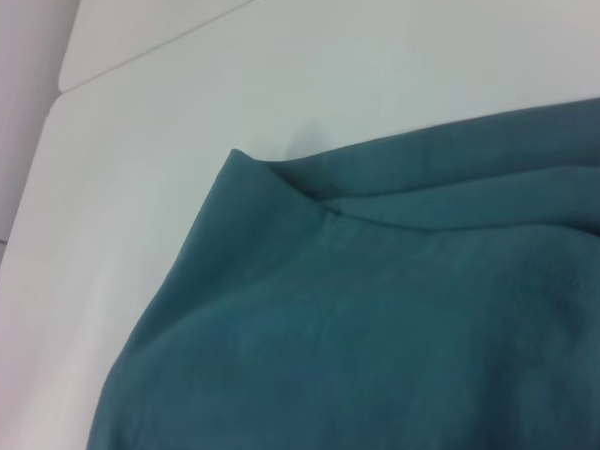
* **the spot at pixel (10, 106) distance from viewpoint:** 69.2 cm
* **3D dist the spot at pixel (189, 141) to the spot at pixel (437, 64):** 21.1 cm
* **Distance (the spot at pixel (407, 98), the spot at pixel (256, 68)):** 14.2 cm
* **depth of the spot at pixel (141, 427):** 26.3 cm
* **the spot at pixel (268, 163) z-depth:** 36.0 cm
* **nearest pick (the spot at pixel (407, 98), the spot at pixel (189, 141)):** the spot at pixel (407, 98)
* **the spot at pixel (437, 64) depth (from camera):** 29.1 cm
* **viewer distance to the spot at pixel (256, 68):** 40.6 cm
